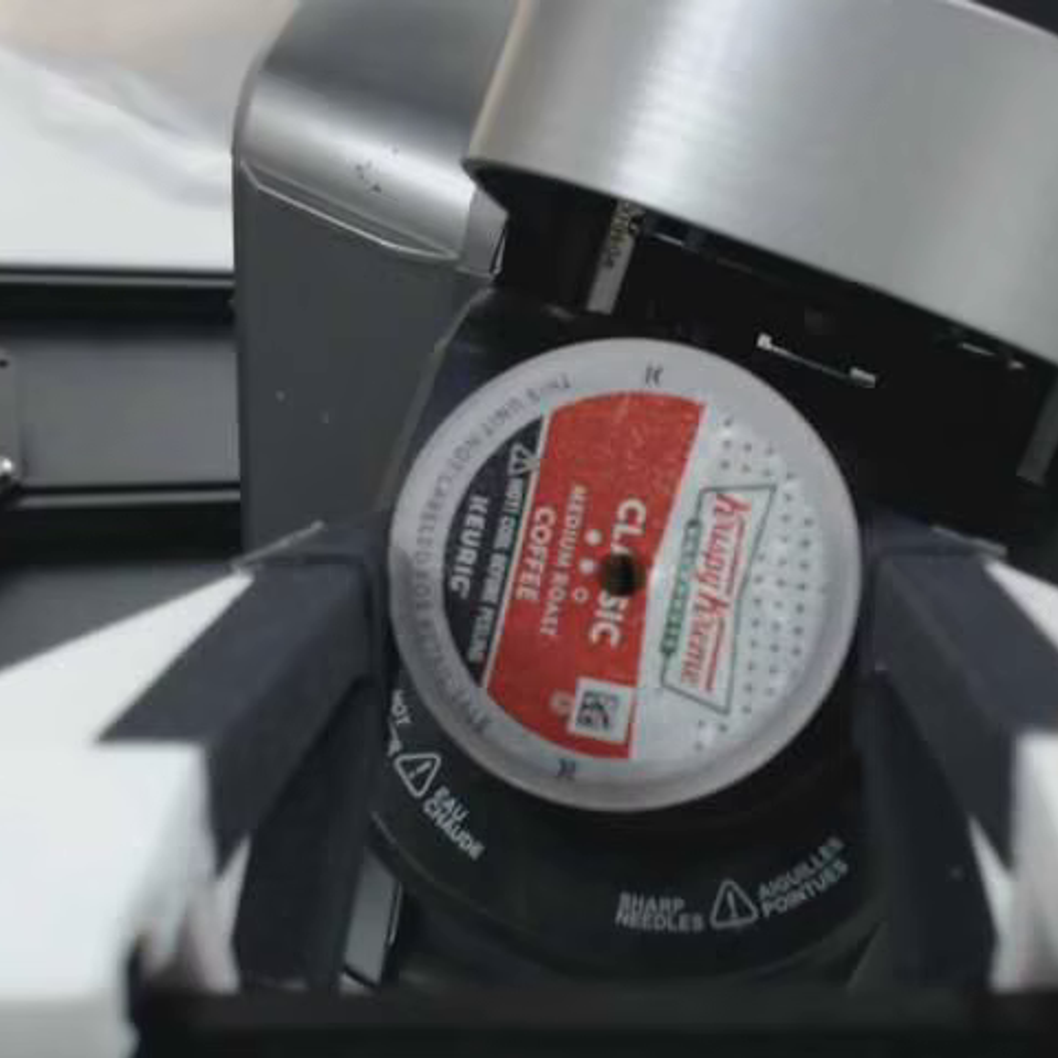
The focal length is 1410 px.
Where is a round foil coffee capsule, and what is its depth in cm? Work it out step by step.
Pixel: (627, 534)
Endpoints: (625, 340), (625, 810)
Size in the image = 810 - 340 = 470 px
Physical size ≈ 3.8 cm
Depth = focal length * physical size / size in the image = 1410 * 3.8 / 470 = 11.4 cm
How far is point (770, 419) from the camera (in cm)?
11.3
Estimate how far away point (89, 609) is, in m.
0.54
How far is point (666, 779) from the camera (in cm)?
11.3
